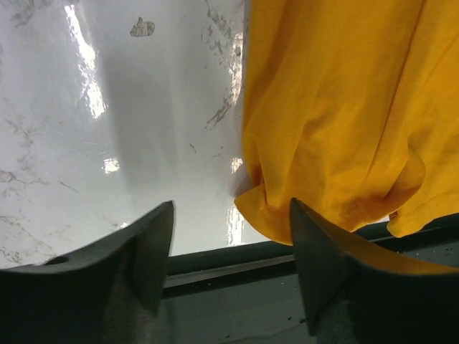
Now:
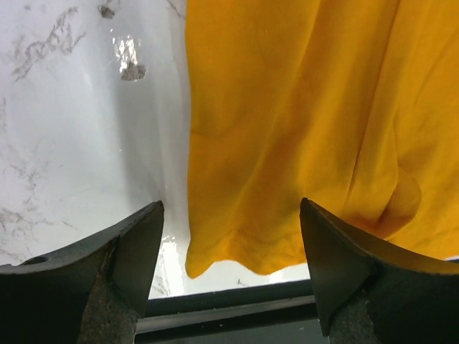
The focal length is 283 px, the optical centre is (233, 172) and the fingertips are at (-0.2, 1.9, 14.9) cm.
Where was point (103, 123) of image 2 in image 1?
[108, 79]
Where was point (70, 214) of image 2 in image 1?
[67, 174]
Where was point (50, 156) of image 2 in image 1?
[50, 111]
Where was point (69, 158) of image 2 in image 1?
[71, 114]
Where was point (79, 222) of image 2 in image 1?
[77, 182]
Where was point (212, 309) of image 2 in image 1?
[200, 270]
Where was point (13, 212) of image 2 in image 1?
[5, 171]
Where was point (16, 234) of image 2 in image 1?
[7, 195]
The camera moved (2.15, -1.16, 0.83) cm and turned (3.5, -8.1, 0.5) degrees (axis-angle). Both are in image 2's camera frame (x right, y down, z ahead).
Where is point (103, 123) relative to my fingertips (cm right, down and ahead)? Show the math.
Match in image 1: (108, 79)
Lens distortion: small
With the camera's turn undone = (108, 79) rotated by (-3.5, 8.1, -0.5) degrees = (154, 103)
Disparity in x = 154 - 103 = 51 px
Pixels from centre = 154 - 233 = -79 px
Depth = (focal length * move right - pixels from centre * move ahead) / disparity = (283 * 2.15 - (-79) * 0.83) / 51 = (608.45 - (-65.57)) / 51 = 674.02 / 51 = 13.2 cm
Right of the camera = (x - centre x) * depth / focal length = (103 - 233) * 13.2 / 283 = -6.1 cm
Down from the camera = (y - centre y) * depth / focal length = (123 - 172) * 13.2 / 283 = -2.3 cm
Offset = (right, down, depth) - fingertips = (-6.1, -2.3, 13.2) - (-0.2, 1.9, 14.9) = (-5.9, -4.2, -1.7) cm
Between the fingers? no
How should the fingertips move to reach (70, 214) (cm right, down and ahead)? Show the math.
Match in image 1: (67, 174)
Lens distortion: small
With the camera's turn undone = (67, 174) rotated by (-3.5, 8.1, -0.5) degrees = (117, 192)
Disparity in x = 117 - 70 = 47 px
Pixels from centre = 117 - 233 = -116 px
Depth = (focal length * move right - pixels from centre * move ahead) / disparity = (283 * 2.15 - (-116) * 0.83) / 47 = (608.45 - (-96.28)) / 47 = 704.73 / 47 = 15.0 cm
Right of the camera ≈ -8.8 cm
Down from the camera ≈ 2.2 cm
Offset = (right, down, depth) - fingertips = (-8.8, 2.2, 15.0) - (-0.2, 1.9, 14.9) = (-8.6, 0.3, 0.1) cm
Between the fingers? no
